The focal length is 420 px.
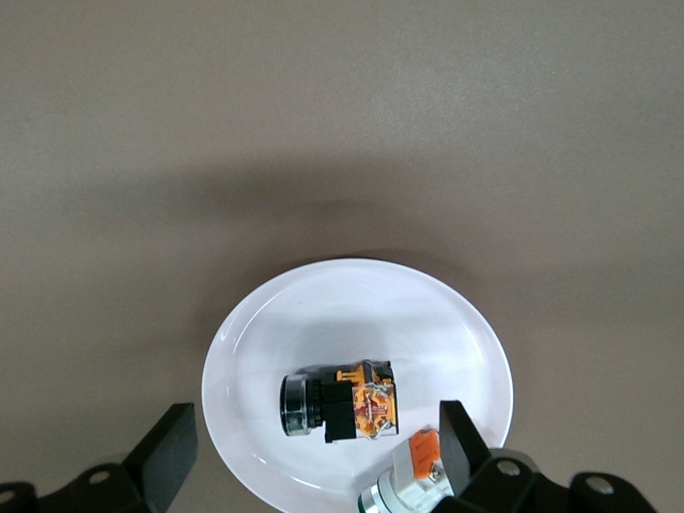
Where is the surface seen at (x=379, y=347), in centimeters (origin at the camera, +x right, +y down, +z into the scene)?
(2.2, 5.7, 26.2)

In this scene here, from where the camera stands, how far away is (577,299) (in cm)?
25.0

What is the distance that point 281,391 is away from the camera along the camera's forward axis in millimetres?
244

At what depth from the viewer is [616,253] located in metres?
0.24

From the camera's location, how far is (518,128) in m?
0.23

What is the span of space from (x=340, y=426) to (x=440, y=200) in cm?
14.4

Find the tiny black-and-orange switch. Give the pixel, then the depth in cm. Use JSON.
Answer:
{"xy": [339, 404], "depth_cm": 24.2}

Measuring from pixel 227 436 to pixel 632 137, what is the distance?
302 mm

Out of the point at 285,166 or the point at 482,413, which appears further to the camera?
the point at 482,413

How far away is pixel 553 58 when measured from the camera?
215mm

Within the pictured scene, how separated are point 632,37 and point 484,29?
0.08 metres

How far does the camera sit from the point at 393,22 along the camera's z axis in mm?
213

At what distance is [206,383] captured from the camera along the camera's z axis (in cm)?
25.4

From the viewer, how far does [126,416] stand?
0.28 m

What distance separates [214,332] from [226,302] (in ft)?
0.07

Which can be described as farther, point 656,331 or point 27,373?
point 27,373

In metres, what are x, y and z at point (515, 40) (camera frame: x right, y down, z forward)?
(0.089, -0.114, 0.214)

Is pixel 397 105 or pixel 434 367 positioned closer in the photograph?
pixel 397 105
